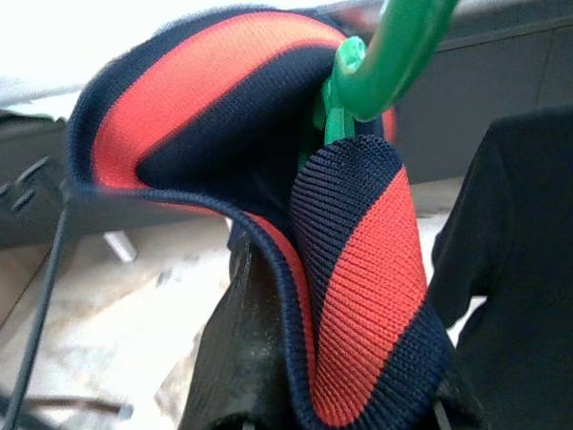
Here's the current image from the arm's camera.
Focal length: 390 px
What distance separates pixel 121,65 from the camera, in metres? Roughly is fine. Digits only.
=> 0.07
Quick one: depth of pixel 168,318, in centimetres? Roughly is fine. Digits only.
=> 102
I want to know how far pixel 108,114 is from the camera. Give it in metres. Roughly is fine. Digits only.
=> 0.07
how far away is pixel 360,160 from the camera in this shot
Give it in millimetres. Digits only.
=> 66
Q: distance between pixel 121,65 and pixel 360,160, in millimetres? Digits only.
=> 44
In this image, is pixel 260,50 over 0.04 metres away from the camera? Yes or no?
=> Yes.
